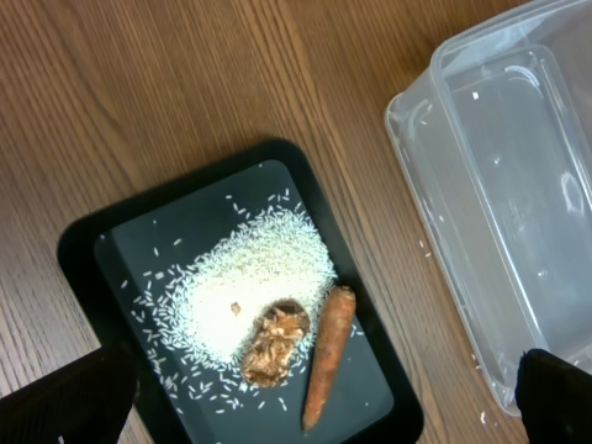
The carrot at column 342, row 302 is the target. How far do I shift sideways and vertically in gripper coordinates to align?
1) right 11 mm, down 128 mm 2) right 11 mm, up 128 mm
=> 1
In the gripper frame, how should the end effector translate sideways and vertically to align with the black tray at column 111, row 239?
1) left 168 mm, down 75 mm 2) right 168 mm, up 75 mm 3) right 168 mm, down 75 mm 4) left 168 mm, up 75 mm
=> 1
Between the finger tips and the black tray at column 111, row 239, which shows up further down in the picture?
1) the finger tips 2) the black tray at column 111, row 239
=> 1
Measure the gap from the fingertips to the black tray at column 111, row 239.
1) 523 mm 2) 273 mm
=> 2
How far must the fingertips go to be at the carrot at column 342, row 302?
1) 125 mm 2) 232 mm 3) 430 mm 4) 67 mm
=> 2
